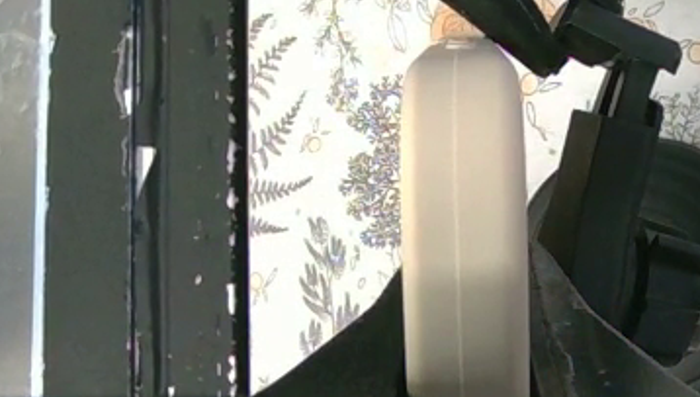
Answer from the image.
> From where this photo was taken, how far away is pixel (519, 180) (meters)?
About 0.079 meters.
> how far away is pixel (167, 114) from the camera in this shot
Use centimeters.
About 46.3 centimeters.
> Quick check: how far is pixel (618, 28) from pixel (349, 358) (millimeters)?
About 82 millimeters.
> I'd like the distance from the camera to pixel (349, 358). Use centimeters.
About 9.4 centimeters.
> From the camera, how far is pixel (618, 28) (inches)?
About 5.6 inches.
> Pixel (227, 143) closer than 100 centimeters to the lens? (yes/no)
Yes.
